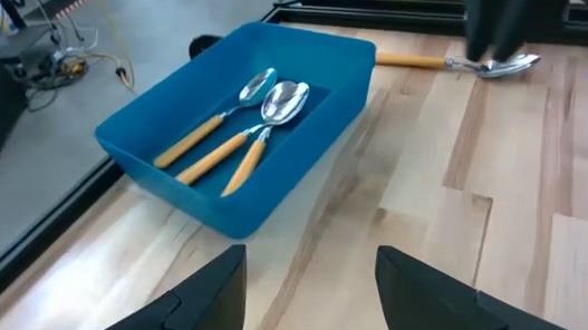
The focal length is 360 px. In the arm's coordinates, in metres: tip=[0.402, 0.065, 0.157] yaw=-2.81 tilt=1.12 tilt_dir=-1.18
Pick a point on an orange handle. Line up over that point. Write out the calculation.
Orange handle: pixel (389, 59)
Going straight down, the gripper lands: below the picture
Gap right in the picture ≈ 0.117 m
Gap up in the picture ≈ 0.388 m
Picture right, in the arm's axes = (cos(yaw), sin(yaw)) = (cos(-2.81), sin(-2.81)) = (-0.946, -0.326)
Picture up, in the arm's axes = (-sin(yaw), cos(yaw)) = (0.326, -0.946)
Move = gap right × picture right + gap up × picture up = 0.117 × (-0.946, -0.326) + 0.388 × (0.326, -0.946) = (0.016, -0.405) m
New position = tip + move = (0.402, 0.065) + (0.016, -0.405) = (0.418, -0.340) m
Distance to move = √(0.016² + (-0.405)²) = 0.405 m
Lined up before moving (within 0.02 m)? 0.405 ≥ 0.02, so no
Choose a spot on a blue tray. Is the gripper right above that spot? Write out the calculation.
Blue tray: pixel (327, 60)
Going straight down, the gripper lands: below the picture
Gap right in the picture ≈ 0.033 m
Gap up in the picture ≈ 0.346 m
Picture right, in the arm's axes = (cos(yaw), sin(yaw)) = (cos(-2.81), sin(-2.81)) = (-0.946, -0.326)
Picture up, in the arm's axes = (-sin(yaw), cos(yaw)) = (0.326, -0.946)
Move = gap right × picture right + gap up × picture up = 0.033 × (-0.946, -0.326) + 0.346 × (0.326, -0.946) = (0.082, -0.338) m
New position = tip + move = (0.402, 0.065) + (0.082, -0.338) = (0.484, -0.273) m
Distance to move = √(0.082² + (-0.338)²) = 0.348 m
Lined up (within 0.02 m)? 0.348 ≥ 0.02, so no
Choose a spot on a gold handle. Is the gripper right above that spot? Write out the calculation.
Gold handle: pixel (179, 147)
Going straight down, the gripper lands: below the picture
Gap right in the picture ≈ -0.142 m
Gap up in the picture ≈ 0.259 m
Picture right, in the arm's axes = (cos(yaw), sin(yaw)) = (cos(-2.81), sin(-2.81)) = (-0.946, -0.326)
Picture up, in the arm's axes = (-sin(yaw), cos(yaw)) = (0.326, -0.946)
Move = gap right × picture right + gap up × picture up = -0.142 × (-0.946, -0.326) + 0.259 × (0.326, -0.946) = (0.219, -0.199) m
New position = tip + move = (0.402, 0.065) + (0.219, -0.199) = (0.621, -0.134) m
Distance to move = √(0.219² + (-0.199)²) = 0.296 m
Lined up (within 0.02 m)? 0.296 ≥ 0.02, so no
